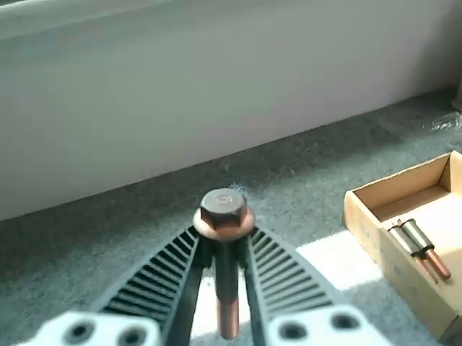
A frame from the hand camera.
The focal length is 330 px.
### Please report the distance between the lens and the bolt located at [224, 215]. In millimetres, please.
113 mm

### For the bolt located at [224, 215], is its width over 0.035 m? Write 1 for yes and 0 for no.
0

